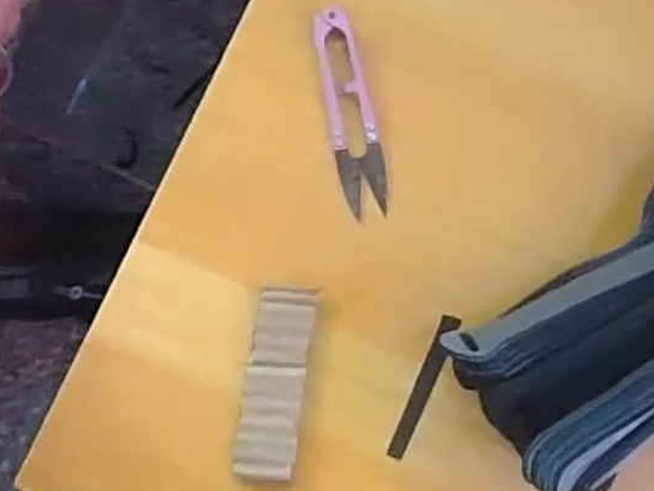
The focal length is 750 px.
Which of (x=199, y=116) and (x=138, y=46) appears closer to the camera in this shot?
(x=199, y=116)

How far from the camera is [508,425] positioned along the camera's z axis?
0.32 m

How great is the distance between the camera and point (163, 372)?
369 millimetres

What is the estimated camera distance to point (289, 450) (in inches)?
14.20

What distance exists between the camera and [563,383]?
315mm

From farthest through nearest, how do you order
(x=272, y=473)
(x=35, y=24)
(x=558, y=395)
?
(x=35, y=24) → (x=272, y=473) → (x=558, y=395)

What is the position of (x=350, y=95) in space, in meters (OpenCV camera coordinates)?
(0.012, -0.074, 0.371)

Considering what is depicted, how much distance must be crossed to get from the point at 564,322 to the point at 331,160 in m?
0.14

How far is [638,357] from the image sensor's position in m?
0.31

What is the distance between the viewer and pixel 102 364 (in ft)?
1.20

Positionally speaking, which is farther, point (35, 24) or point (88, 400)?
point (35, 24)

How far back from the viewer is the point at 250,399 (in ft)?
1.19

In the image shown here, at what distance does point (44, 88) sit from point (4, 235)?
0.559ft

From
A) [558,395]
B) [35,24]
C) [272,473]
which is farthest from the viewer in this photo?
[35,24]

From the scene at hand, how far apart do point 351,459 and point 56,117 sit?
0.62 meters

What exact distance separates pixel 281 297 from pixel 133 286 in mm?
71

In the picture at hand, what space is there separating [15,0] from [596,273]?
33.0cm

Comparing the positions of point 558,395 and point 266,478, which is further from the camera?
point 266,478

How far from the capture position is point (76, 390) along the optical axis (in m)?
0.36

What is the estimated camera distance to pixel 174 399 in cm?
36.8

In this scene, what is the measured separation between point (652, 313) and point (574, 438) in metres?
0.06

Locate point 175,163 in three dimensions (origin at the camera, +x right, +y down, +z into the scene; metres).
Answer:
(-0.072, -0.040, 0.372)

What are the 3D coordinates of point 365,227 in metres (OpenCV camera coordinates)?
(0.020, -0.009, 0.374)
